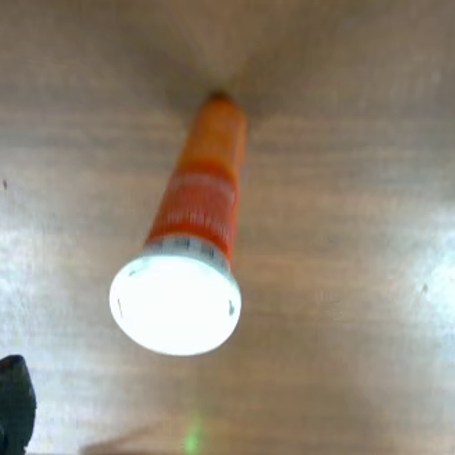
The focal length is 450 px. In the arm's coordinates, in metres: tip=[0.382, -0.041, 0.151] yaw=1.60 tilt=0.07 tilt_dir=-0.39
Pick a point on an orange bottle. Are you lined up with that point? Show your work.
Orange bottle: pixel (175, 294)
Where the gripper would land: (264, 128)
Error right in the picture ≈ -0.022 m
Error up in the picture ≈ -0.001 m
Picture right, in the arm's axes = (cos(yaw), sin(yaw)) = (cos(1.60), sin(1.60)) = (-0.029, 1.000)
Picture up, in the arm's axes = (-sin(yaw), cos(yaw)) = (-1.000, -0.029)
Move = error right × picture right + error up × picture up = -0.022 × (-0.029, 1.000) + (-0.001) × (-1.000, -0.029) = (0.002, -0.022) m
New position = tip + move = (0.382, -0.041) + (0.002, -0.022) = (0.384, -0.063) m
Length of the move = √(0.002² + (-0.022)²) = 0.022 m
Lined up (within 0.02 m)? 0.022 ≥ 0.02, so no
